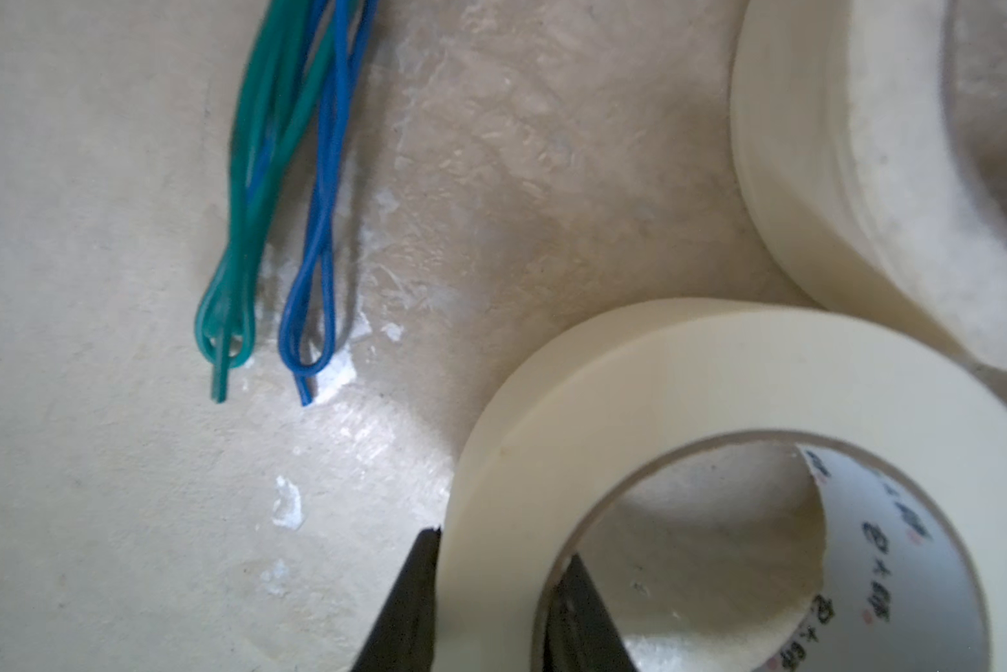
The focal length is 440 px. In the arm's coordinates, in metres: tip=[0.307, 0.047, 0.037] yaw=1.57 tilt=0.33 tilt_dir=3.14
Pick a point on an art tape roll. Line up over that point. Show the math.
Art tape roll: pixel (951, 612)
Where the gripper would land: (496, 555)
Offset right in the image ≈ 0.083 m
Offset up in the image ≈ 0.001 m
Image right, in the arm's axes = (cos(yaw), sin(yaw)) = (cos(1.57), sin(1.57)) = (0.001, 1.000)
Image up, in the arm's axes = (-sin(yaw), cos(yaw)) = (-1.000, 0.001)
Move = offset right · image right + offset up · image up = 0.083 · (0.001, 1.000) + 0.001 · (-1.000, 0.001) = (-0.001, 0.083) m
Target = tip + move = (0.307, 0.047) + (-0.001, 0.083) = (0.306, 0.130) m
Length of the move = √((-0.001)² + 0.083²) = 0.083 m
Lined up before moving (within 0.02 m)? 0.083 ≥ 0.02, so no
